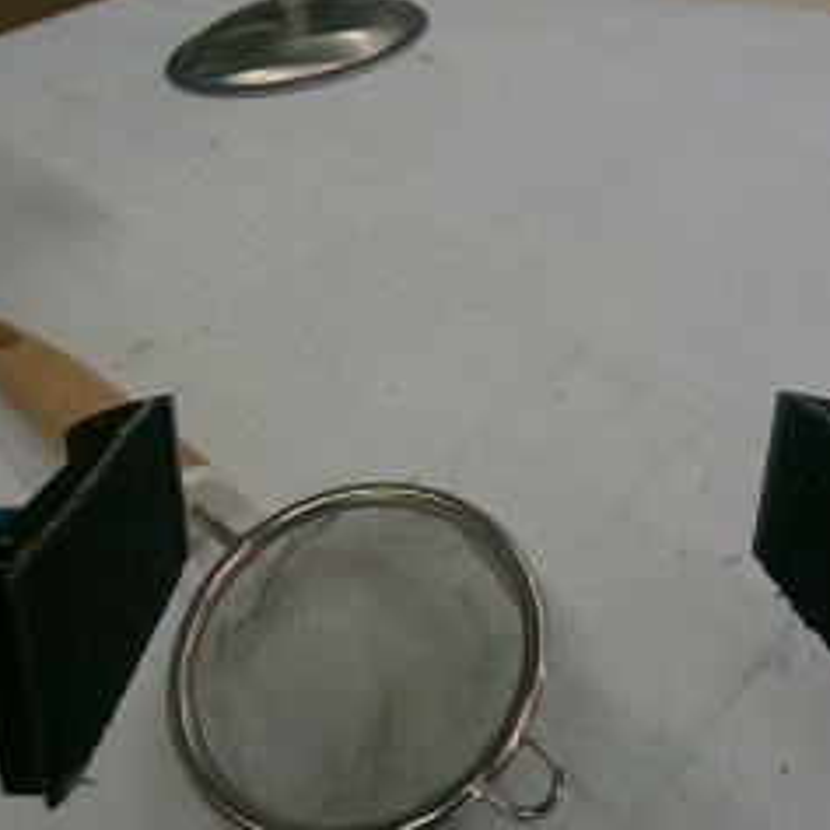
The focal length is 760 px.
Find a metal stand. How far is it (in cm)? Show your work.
Position in the image: (295, 40)
Edges: (178, 50), (422, 28)
Size in pixels = √((422 − 178)² + (50 − 28)²) = 245 px
Actual size ≈ 14.1 cm
Depth = focal length × actual size ÷ size in pixels = 760 × 14.1 ÷ 245 = 43.7 cm
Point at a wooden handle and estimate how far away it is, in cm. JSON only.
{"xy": [54, 390], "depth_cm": 19.8}
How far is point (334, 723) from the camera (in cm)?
13.9
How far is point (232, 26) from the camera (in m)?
0.443
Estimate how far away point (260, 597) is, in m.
0.161
